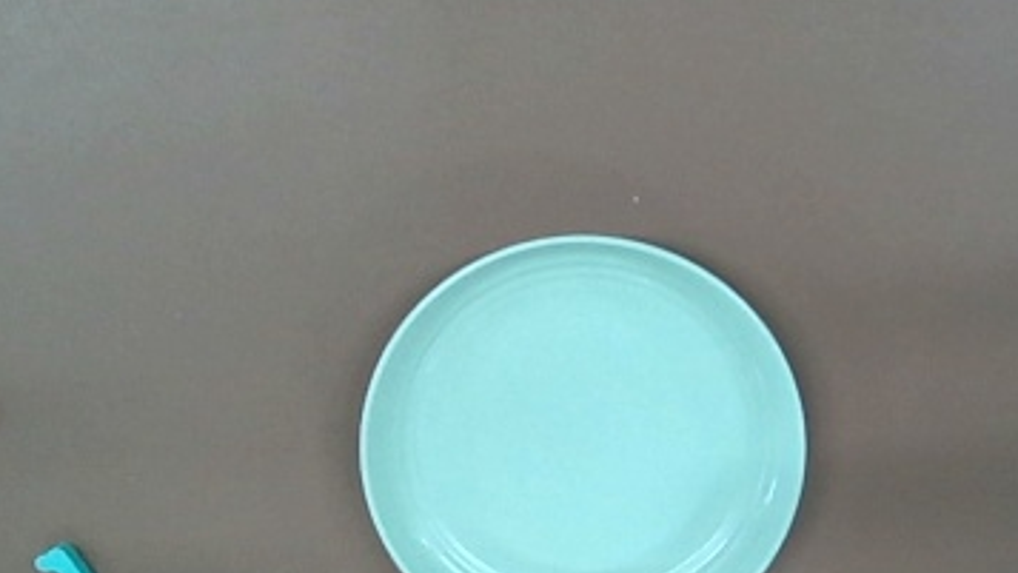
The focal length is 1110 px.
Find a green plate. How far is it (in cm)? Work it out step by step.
Position in the image: (583, 446)
Opposite edges: (359, 428), (805, 468)
Size in pixels = sqrt((805 - 359)^2 + (468 - 428)^2) = 448 px
Actual size ≈ 20.0 cm
Depth = focal length * actual size / size in pixels = 1110 * 20.0 / 448 = 49.6 cm
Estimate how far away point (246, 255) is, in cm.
49.0
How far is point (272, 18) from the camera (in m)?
0.463
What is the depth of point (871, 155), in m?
0.481
